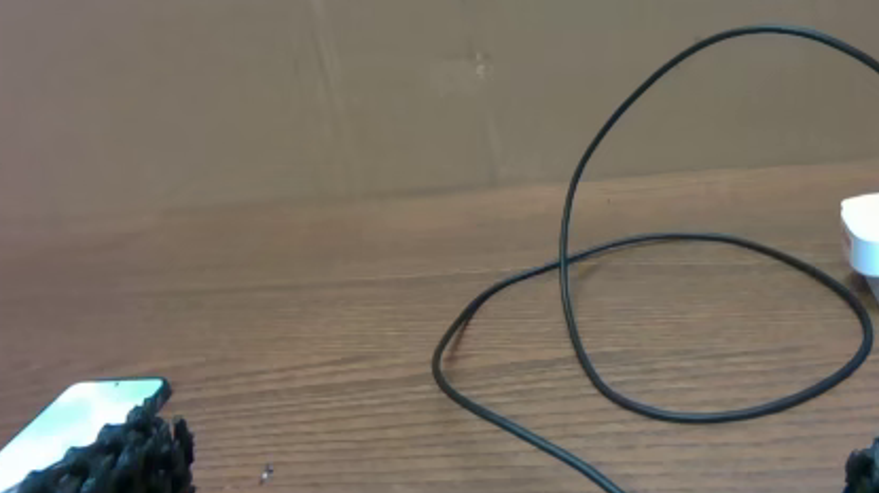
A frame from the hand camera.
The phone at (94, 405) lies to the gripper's left.
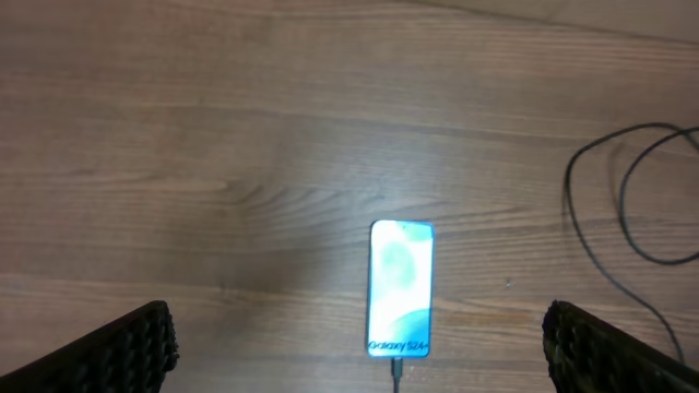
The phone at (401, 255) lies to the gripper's right.
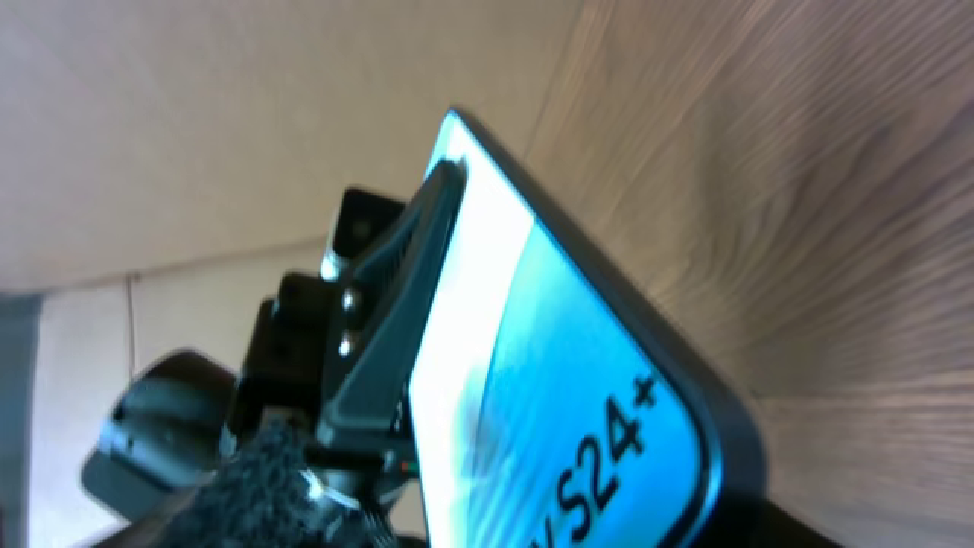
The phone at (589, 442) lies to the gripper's right.
